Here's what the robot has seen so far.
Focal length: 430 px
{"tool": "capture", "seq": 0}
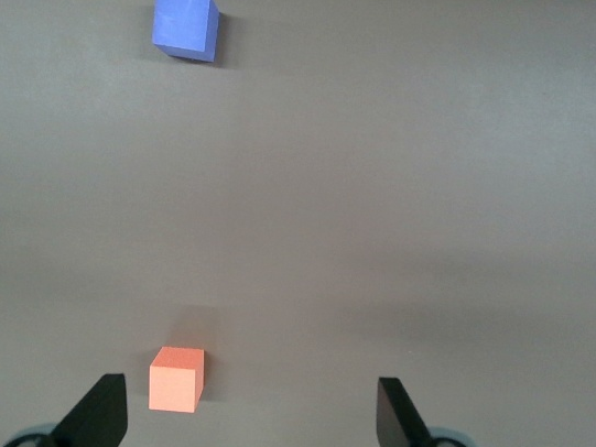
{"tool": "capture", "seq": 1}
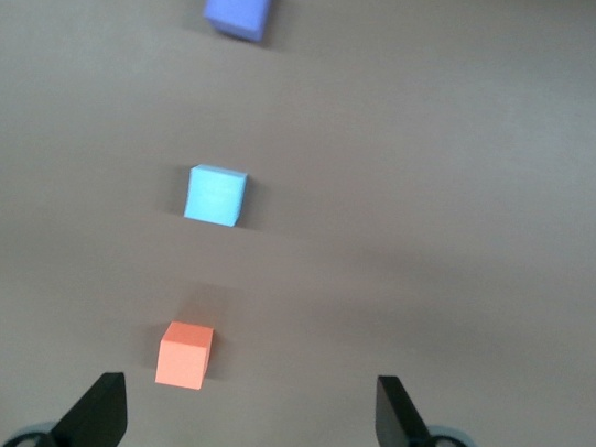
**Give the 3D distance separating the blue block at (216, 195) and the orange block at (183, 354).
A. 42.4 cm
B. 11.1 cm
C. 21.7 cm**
C

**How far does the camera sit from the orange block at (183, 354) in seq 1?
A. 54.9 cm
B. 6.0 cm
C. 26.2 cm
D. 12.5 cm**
A

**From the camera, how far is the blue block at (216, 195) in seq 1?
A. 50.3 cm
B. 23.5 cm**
A

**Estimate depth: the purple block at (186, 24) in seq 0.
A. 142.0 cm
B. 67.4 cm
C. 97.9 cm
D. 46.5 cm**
D

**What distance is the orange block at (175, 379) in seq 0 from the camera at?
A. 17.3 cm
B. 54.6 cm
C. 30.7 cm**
B

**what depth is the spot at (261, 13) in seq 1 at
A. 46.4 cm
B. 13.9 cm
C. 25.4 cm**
A

